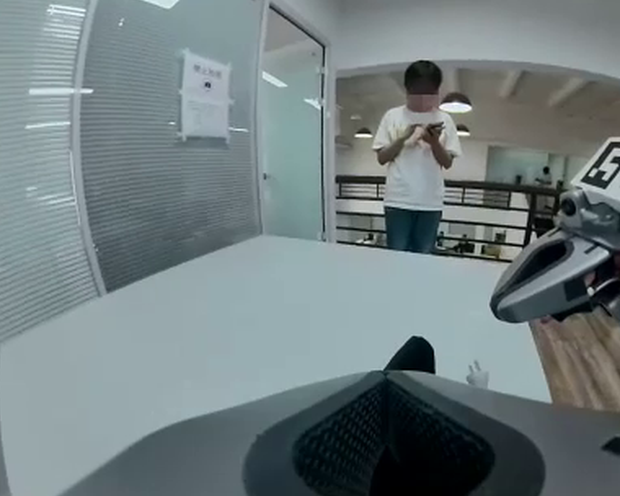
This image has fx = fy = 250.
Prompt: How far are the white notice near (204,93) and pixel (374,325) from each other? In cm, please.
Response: 151 centimetres

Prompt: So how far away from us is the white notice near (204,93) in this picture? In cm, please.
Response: 129 centimetres

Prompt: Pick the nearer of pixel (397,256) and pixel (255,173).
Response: pixel (397,256)

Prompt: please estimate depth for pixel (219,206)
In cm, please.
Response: 153 centimetres

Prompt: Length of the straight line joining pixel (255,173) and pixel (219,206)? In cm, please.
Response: 36 centimetres

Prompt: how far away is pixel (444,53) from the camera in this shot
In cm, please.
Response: 166 centimetres

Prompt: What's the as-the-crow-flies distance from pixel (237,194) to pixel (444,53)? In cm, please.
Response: 216 centimetres

